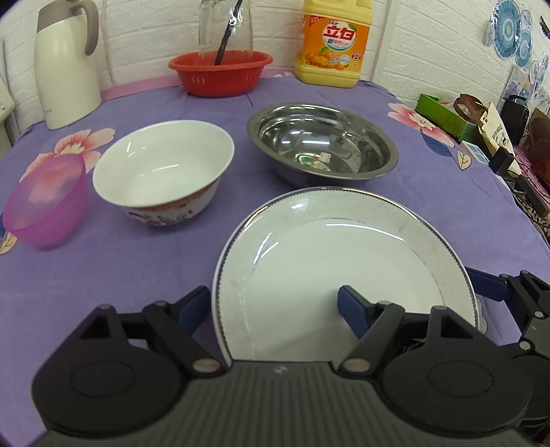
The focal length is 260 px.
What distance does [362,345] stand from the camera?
69 millimetres

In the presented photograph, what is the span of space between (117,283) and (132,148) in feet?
0.386

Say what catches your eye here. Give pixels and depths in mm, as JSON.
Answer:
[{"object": "white plate", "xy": [343, 261], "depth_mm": 178}, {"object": "desk", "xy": [120, 261], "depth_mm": 164}]

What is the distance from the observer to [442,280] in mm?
164

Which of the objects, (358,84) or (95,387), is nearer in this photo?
(95,387)

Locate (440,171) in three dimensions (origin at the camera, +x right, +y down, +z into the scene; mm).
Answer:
(215, -78, 301)

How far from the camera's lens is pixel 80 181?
0.159m

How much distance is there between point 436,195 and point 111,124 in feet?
1.509

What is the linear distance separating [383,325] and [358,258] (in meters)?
0.103

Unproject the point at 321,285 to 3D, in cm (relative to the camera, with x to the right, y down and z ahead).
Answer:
(2.4, 3.8, 16.6)

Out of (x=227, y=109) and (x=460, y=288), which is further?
(x=227, y=109)

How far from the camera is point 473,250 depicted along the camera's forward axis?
213 millimetres

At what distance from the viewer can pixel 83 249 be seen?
0.164 meters

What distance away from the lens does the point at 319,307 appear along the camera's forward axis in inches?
6.15

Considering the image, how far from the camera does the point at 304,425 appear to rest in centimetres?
4.1

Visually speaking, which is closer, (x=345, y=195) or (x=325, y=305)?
(x=325, y=305)

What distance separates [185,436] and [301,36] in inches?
22.58

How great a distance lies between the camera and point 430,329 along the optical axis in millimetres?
71
